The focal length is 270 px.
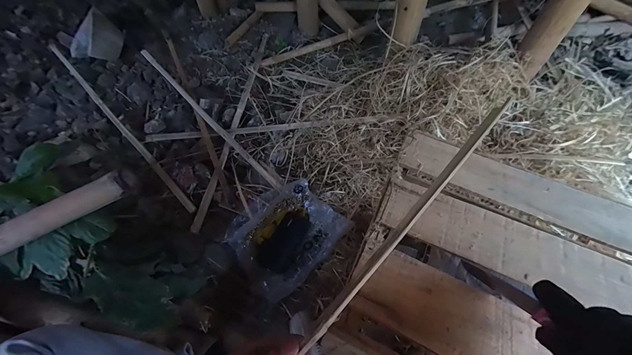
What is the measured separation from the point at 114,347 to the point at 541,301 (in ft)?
2.05

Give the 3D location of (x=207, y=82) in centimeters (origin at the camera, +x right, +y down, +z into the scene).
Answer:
(-45.1, -39.3, 111.1)

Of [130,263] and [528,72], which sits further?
[528,72]

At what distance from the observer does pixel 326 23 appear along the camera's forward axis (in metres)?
1.28

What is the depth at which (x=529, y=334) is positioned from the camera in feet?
0.97

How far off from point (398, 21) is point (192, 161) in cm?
84.1

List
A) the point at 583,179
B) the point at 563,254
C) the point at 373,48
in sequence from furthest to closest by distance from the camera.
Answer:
the point at 373,48, the point at 583,179, the point at 563,254

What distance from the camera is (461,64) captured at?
0.89 meters

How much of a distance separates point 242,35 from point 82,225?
102.1 cm

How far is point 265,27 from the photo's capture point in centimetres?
126.9

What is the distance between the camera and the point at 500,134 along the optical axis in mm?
833

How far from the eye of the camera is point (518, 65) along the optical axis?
2.956 ft

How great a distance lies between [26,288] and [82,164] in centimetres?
44.8

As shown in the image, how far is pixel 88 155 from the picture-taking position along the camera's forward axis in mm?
905

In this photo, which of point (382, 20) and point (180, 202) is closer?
point (180, 202)

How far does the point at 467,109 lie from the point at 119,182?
926mm

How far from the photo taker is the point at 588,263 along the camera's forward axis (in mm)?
350

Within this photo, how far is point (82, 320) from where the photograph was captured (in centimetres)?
53.2

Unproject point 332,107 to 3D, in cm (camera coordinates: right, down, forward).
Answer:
(5.9, -25.6, 97.7)

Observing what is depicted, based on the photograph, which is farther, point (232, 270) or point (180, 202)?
point (180, 202)

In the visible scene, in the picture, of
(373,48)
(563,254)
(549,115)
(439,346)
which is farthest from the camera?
(373,48)

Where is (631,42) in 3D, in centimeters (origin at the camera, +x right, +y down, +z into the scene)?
(141.0, -60.5, 119.8)

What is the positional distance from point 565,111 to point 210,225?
1144 mm
